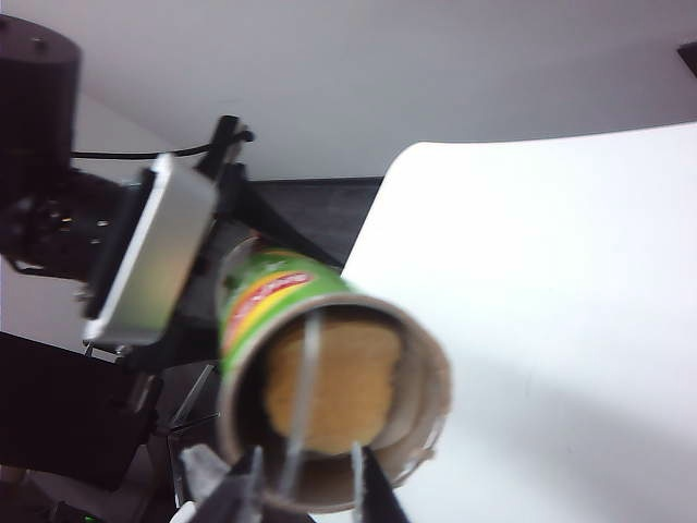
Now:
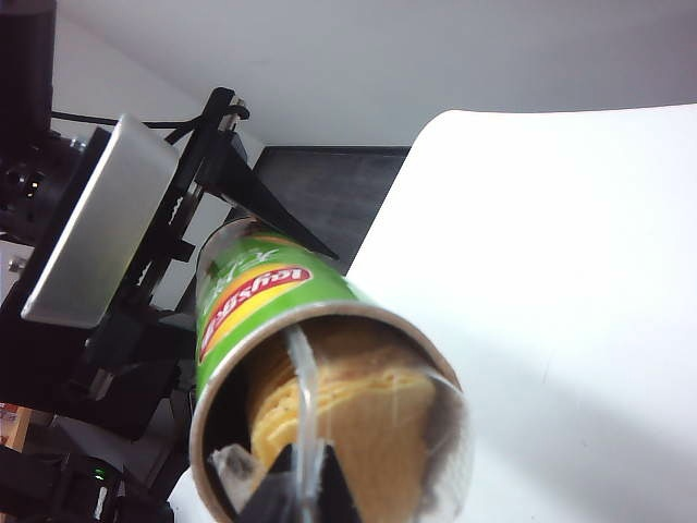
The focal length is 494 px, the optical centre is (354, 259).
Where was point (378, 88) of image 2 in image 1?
[347, 121]
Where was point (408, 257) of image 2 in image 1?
[390, 278]
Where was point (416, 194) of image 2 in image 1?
[393, 218]
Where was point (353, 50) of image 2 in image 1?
[321, 86]
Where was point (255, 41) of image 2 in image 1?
[224, 82]
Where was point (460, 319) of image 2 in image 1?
[444, 334]
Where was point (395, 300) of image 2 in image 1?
hidden
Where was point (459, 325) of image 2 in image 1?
[443, 339]
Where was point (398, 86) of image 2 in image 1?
[366, 119]
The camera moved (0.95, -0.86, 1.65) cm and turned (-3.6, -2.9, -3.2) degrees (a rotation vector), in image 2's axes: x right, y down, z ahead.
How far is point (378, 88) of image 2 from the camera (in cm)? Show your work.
Same point in image 1: (347, 121)
Lens distortion: small
Without the rotation = (347, 121) rotated by (3.6, 2.9, 3.2) degrees = (381, 87)
Disparity in x = 381 - 378 = 3 px, too small to triangulate
Depth ≈ 154.5 cm
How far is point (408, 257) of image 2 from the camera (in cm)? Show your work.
Same point in image 1: (390, 278)
Lens distortion: small
Without the rotation = (390, 278) rotated by (3.6, 2.9, 3.2) degrees = (415, 250)
Disparity in x = 415 - 408 = 7 px, too small to triangulate
Depth ≈ 57.0 cm
